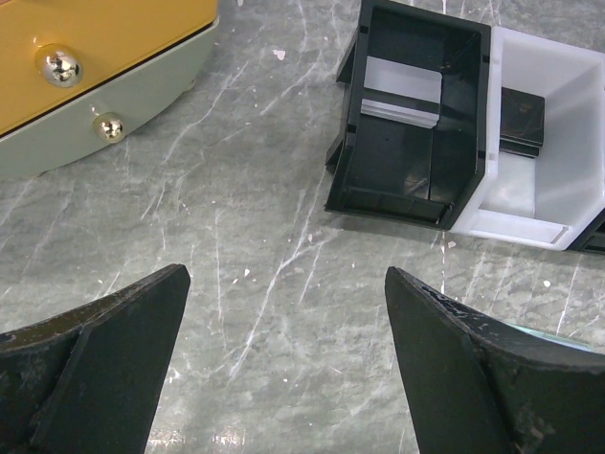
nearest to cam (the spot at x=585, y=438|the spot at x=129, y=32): The spot at x=585, y=438.
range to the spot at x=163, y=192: 34.2 cm.
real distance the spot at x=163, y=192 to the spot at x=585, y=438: 34.0 cm.
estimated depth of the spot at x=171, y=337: 14.2 cm.
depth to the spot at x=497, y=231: 34.8 cm.
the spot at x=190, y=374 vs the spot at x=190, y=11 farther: The spot at x=190, y=374.
